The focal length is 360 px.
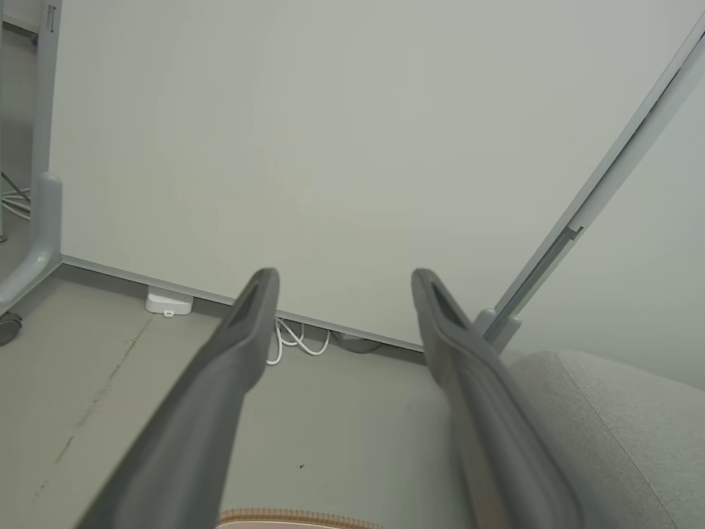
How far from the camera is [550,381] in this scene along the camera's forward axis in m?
0.58

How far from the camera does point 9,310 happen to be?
0.66m

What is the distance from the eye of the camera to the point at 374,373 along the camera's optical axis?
35.19 inches

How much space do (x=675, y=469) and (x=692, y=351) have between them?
85.8 cm

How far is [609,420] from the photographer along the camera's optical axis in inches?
19.21

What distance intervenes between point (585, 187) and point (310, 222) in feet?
1.89

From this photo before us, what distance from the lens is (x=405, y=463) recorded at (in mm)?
717

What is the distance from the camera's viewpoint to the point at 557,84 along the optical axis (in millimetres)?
616

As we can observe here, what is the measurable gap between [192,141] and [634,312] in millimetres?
1122

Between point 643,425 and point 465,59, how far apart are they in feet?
2.02

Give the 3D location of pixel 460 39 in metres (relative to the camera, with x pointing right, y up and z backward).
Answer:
(0.178, 0.370, -0.569)

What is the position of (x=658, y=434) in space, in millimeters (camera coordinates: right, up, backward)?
(414, -231, -468)

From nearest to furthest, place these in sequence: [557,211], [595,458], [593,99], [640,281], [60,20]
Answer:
[595,458]
[60,20]
[593,99]
[557,211]
[640,281]

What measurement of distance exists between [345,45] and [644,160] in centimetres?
64.0

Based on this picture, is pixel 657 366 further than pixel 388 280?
Yes

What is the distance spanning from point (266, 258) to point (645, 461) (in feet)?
2.25

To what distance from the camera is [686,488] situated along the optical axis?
399 mm

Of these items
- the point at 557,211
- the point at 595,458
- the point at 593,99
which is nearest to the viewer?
the point at 595,458

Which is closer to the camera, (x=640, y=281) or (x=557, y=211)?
(x=557, y=211)

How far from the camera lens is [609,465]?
0.45 meters

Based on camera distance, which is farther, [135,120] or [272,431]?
[272,431]

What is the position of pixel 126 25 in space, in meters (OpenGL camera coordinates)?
(-0.343, 0.364, -0.526)

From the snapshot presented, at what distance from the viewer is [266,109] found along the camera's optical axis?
60.5 centimetres
